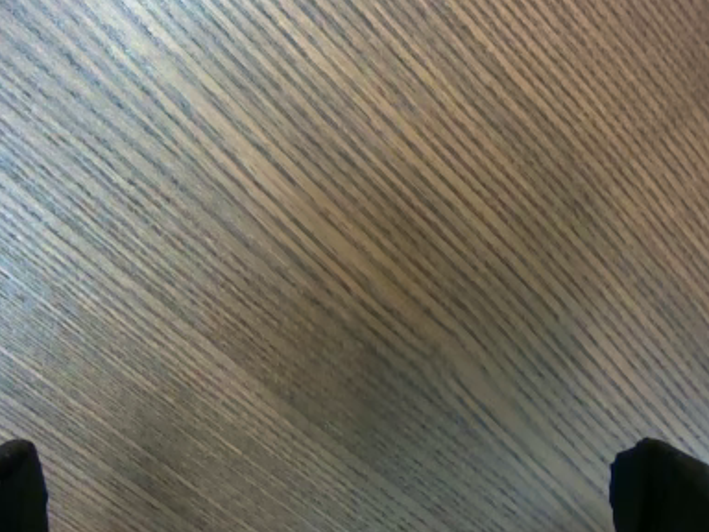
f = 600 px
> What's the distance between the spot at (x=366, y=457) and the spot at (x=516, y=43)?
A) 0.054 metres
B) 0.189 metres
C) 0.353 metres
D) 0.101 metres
D
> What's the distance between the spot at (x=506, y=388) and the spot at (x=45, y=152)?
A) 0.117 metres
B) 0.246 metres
A
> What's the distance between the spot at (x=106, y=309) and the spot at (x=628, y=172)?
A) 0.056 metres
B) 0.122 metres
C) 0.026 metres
B
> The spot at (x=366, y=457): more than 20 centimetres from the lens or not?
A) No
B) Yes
A
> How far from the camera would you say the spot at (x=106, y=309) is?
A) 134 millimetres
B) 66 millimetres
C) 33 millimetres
A
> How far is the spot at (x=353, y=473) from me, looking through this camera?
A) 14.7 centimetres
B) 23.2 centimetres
A
